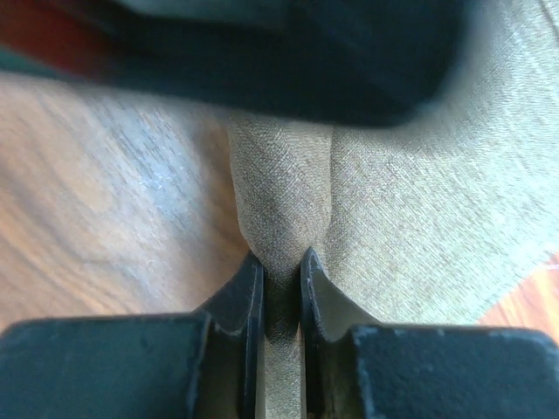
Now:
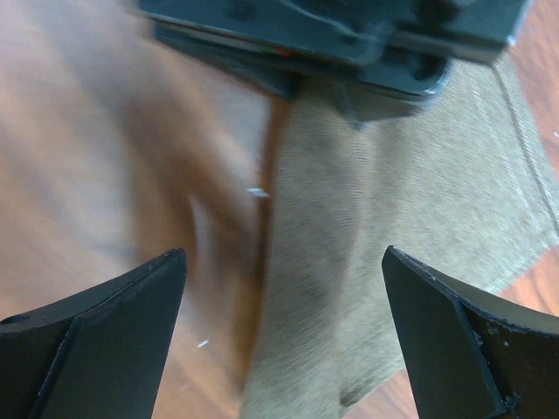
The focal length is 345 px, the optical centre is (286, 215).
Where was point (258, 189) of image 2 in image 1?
hidden
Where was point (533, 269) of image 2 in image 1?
out of view
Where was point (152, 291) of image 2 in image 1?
on the gripper
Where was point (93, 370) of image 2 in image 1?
on the gripper
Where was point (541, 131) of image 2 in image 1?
out of view
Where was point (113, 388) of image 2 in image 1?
on the gripper
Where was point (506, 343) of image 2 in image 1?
on the gripper
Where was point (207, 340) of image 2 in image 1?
hidden
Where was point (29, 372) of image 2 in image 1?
on the gripper
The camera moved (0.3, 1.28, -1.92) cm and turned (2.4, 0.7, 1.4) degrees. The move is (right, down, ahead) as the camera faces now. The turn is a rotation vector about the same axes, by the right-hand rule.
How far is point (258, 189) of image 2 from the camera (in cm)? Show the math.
Same point in image 1: hidden, so can't triangulate
Depth by eye ≈ 16.8 cm
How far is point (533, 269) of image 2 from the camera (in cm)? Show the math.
Same point in image 1: out of view, so can't triangulate
Depth by eye ≈ 21.6 cm
